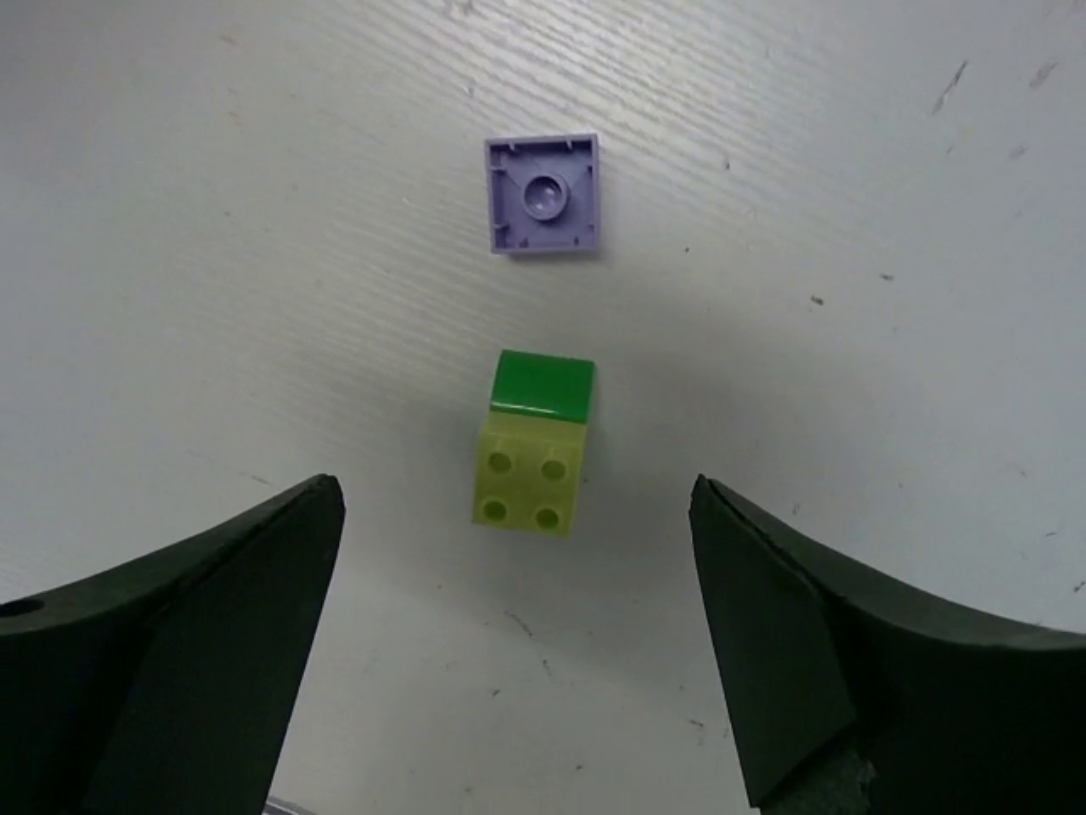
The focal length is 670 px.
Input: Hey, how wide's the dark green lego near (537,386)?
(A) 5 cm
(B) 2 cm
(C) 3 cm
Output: (C)
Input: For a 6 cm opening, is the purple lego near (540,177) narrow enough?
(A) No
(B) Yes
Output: (B)
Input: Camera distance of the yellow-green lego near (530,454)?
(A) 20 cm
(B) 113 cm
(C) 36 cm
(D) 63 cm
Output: (A)
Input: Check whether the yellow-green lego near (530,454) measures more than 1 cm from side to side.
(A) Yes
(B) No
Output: (A)
